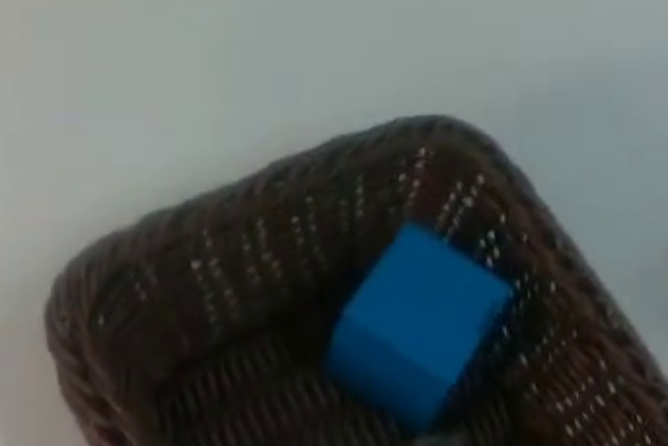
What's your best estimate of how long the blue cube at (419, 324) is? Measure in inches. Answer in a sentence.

It's about 2.8 inches long.

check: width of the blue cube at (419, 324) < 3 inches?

yep

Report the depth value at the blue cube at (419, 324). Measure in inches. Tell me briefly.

Around 17.0 inches.

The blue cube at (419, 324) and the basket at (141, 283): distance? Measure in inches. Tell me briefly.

Roughly 4.0 inches.

